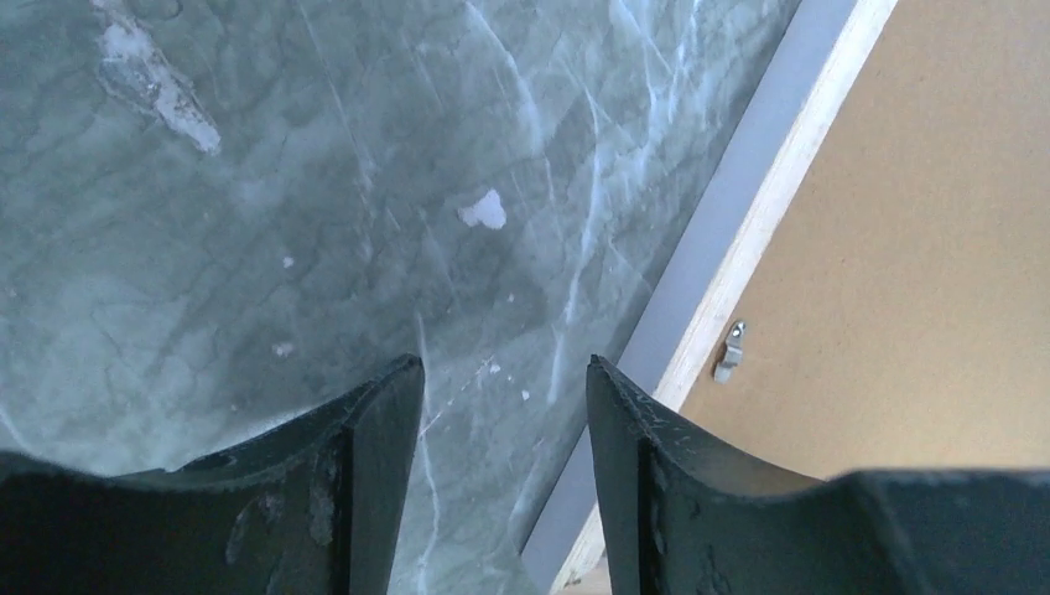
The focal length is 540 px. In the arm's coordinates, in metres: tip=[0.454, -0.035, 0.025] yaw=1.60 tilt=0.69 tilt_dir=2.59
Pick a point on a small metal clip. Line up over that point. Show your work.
Small metal clip: pixel (734, 350)
Going straight down, the gripper lands at: (485, 346)
Error right in the image ≈ 0.095 m
Error up in the image ≈ -0.015 m
Image right, in the arm's axes = (cos(yaw), sin(yaw)) = (cos(1.60), sin(1.60)) = (-0.029, 1.000)
Image up, in the arm's axes = (-sin(yaw), cos(yaw)) = (-1.000, -0.029)
Move = error right · image right + error up · image up = 0.095 · (-0.029, 1.000) + (-0.015) · (-1.000, -0.029) = (0.012, 0.095) m
New position = tip + move = (0.454, -0.035) + (0.012, 0.095) = (0.466, 0.060) m
Length of the move = √(0.012² + 0.095²) = 0.096 m
Lined up to begin with (within 0.02 m)? 0.096 ≥ 0.02, so no
